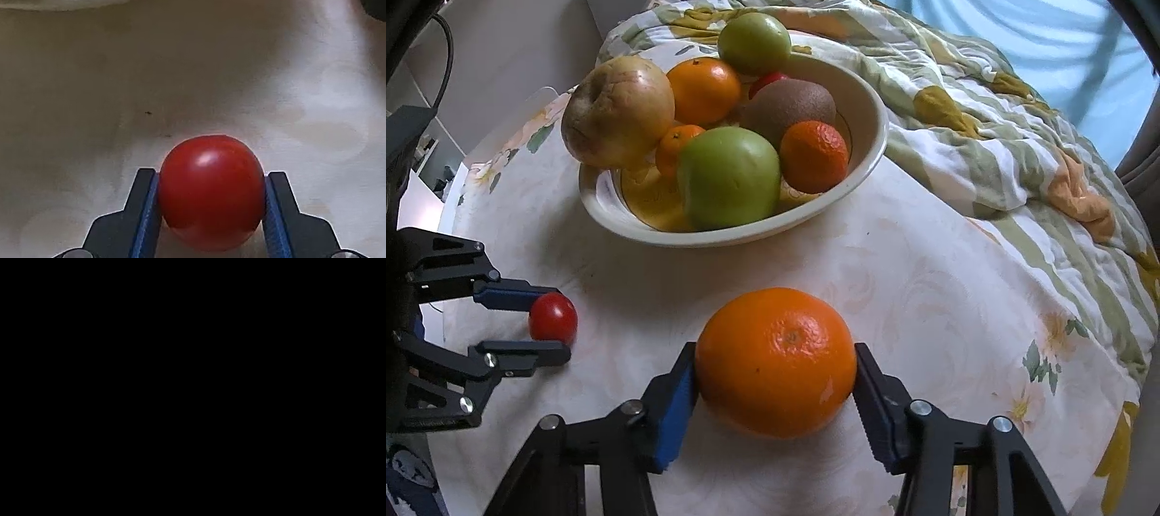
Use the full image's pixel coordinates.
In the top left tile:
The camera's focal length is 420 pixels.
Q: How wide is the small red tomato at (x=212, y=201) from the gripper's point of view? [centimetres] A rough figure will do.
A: 3 cm wide.
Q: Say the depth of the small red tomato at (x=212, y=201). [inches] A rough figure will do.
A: I'd estimate 4 in.
